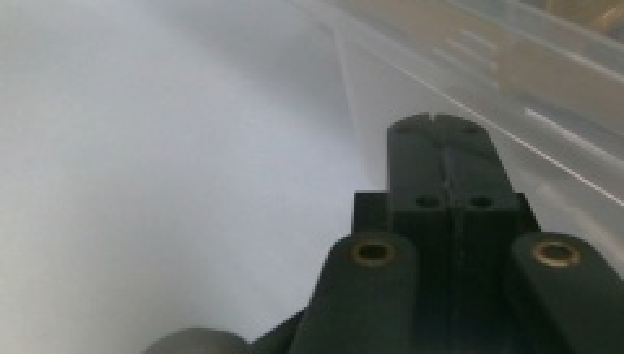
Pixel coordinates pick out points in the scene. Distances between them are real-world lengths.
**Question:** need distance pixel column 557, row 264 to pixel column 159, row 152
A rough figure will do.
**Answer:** 19 cm.

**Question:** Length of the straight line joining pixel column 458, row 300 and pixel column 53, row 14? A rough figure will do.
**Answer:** 33 cm.

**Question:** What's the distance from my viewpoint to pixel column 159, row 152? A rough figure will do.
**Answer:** 23 cm.

